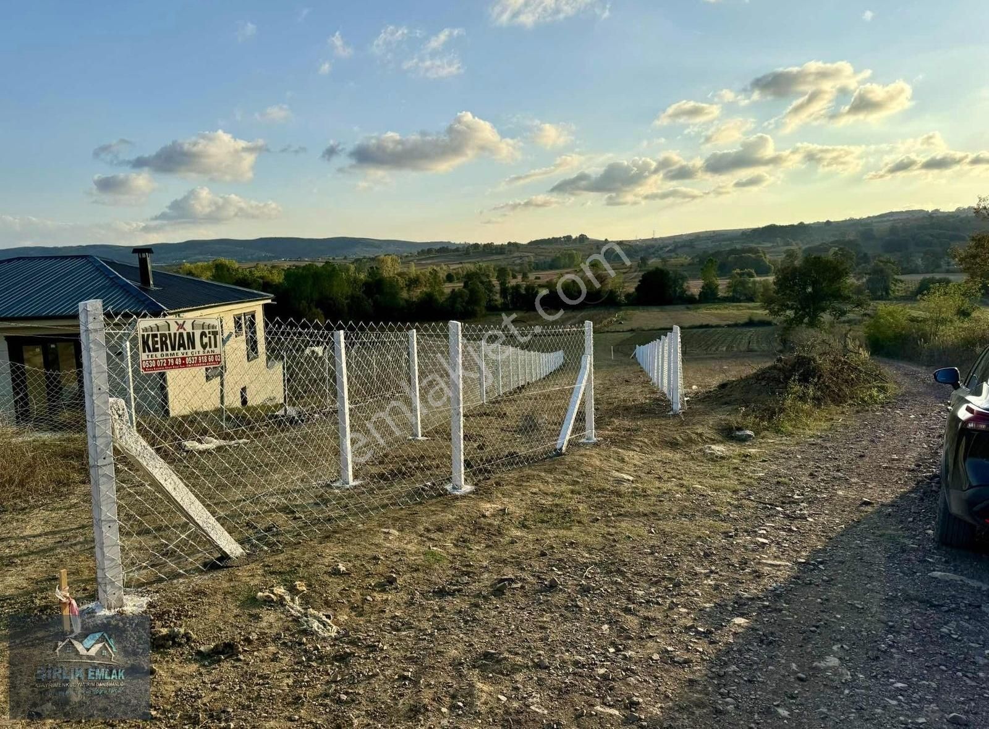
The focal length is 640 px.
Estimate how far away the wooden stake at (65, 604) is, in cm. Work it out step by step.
Edge pixels: (61, 569), (66, 633)
Real span ~ 31.7 cm
Span in the image = sqrt((66 - 61)**2 + (633 - 569)**2) = 64 px
Depth = focal length * real span / span in the image = 640 * 31.7 / 64 = 317.0 cm
